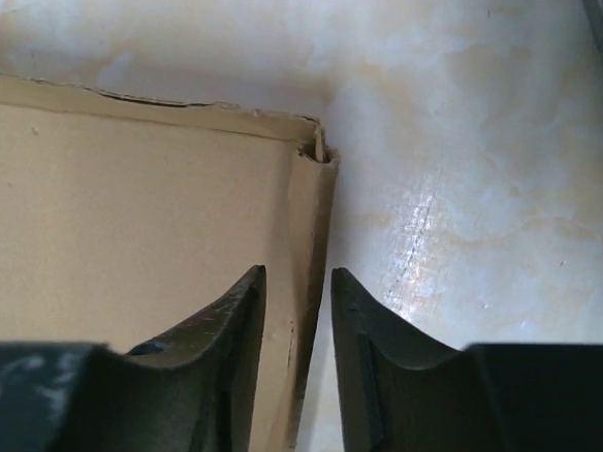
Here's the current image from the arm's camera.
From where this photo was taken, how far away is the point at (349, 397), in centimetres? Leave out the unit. 9
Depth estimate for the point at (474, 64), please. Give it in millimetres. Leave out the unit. 151
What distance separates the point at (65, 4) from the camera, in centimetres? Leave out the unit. 16
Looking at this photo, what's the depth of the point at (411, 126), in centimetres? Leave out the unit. 16
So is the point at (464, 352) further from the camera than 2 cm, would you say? yes
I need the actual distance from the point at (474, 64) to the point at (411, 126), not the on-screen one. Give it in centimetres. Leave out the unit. 3
